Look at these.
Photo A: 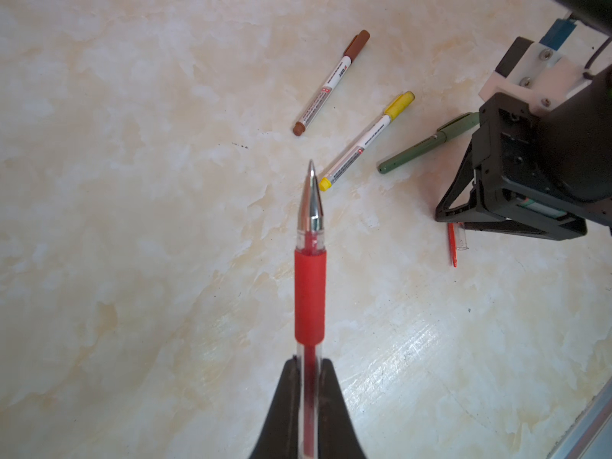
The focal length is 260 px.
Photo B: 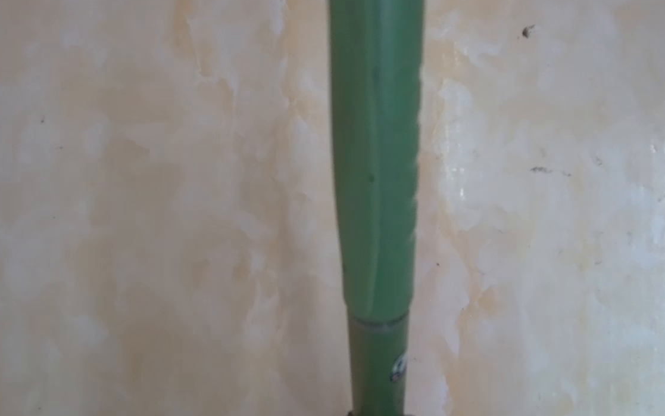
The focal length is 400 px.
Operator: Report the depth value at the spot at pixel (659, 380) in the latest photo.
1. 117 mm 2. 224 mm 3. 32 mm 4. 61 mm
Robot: 1
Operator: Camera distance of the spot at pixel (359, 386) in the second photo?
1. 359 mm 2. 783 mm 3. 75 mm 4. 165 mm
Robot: 3
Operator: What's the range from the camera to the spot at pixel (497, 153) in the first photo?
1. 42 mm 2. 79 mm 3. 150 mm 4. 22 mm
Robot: 3
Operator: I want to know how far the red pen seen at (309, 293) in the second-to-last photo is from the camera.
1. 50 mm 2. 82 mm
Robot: 2
